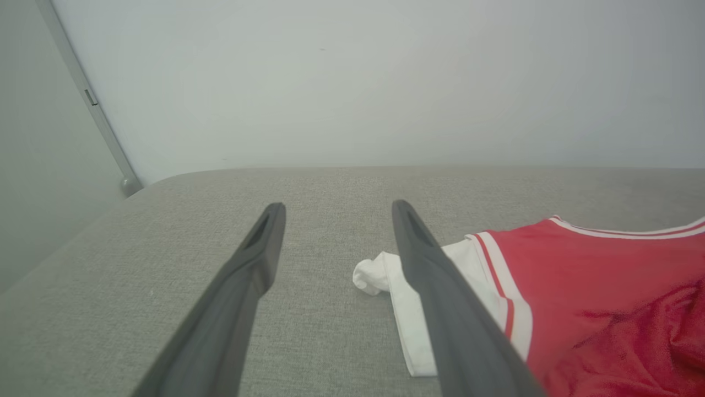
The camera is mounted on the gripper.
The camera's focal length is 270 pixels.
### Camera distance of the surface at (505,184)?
It's 35.1 cm away.

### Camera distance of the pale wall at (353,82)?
It's 53.3 cm away.

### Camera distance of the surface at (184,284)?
It's 23.3 cm away.

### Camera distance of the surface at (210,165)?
It's 65.7 cm away.

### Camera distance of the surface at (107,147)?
It's 62.9 cm away.

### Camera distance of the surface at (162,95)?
It's 57.9 cm away.

